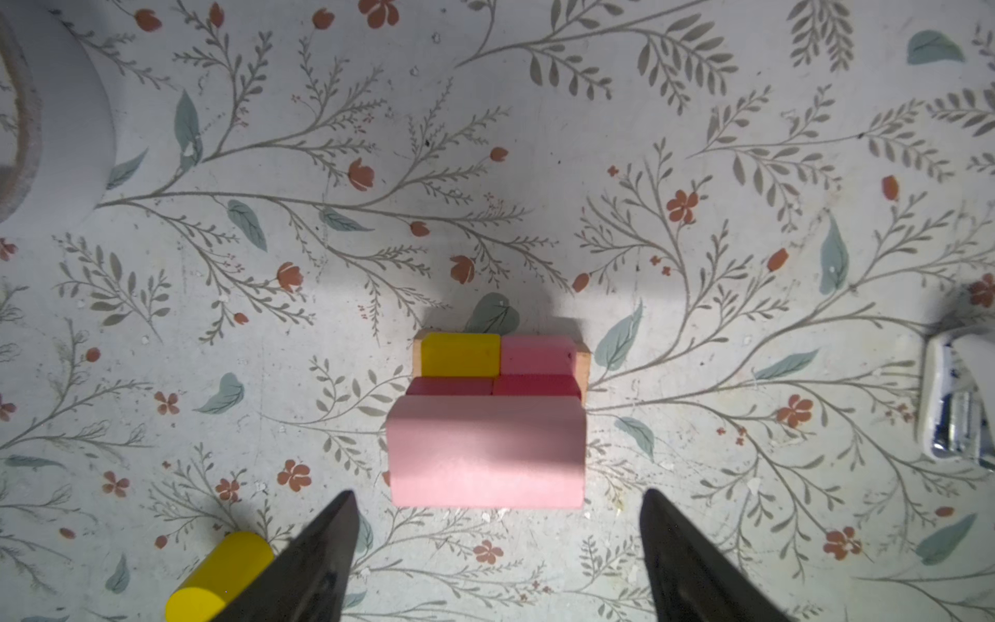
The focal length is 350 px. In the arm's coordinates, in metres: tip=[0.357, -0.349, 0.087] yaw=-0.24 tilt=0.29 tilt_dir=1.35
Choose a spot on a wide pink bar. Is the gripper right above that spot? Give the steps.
Wide pink bar: at (485, 452)
Spot straight below the gripper: (495, 482)
Gap right in the picture ≈ -0.002 m
Gap up in the picture ≈ 0.010 m
Picture right, in the arm's axes = (cos(yaw), sin(yaw)) = (cos(-0.24), sin(-0.24)) = (0.971, -0.238)
Picture up, in the arm's axes = (-sin(yaw), cos(yaw)) = (0.238, 0.971)
Move = gap right · picture right + gap up · picture up = -0.002 · (0.971, -0.238) + 0.010 · (0.238, 0.971) = (0.000, 0.010) m
Target = tip + move = (0.357, -0.349) + (0.000, 0.010) = (0.357, -0.339) m
Length of the move = √(0.000² + 0.010²) = 0.010 m
Lined up (within 0.02 m)? 0.010 < 0.02, so yes
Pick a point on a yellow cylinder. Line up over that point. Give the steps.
Yellow cylinder: at (221, 576)
Spot straight below the gripper: (495, 482)
Gap right in the picture ≈ -0.126 m
Gap up in the picture ≈ -0.074 m
Picture right, in the arm's axes = (cos(yaw), sin(yaw)) = (cos(-0.24), sin(-0.24)) = (0.971, -0.238)
Picture up, in the arm's axes = (-sin(yaw), cos(yaw)) = (0.238, 0.971)
Move = gap right · picture right + gap up · picture up = -0.126 · (0.971, -0.238) + (-0.074) · (0.238, 0.971) = (-0.140, -0.042) m
Target = tip + move = (0.357, -0.349) + (-0.140, -0.042) = (0.217, -0.391) m
Length of the move = √((-0.140)² + (-0.042)²) = 0.146 m
Lined up before the move (within 0.02 m)? 0.146 ≥ 0.02, so no
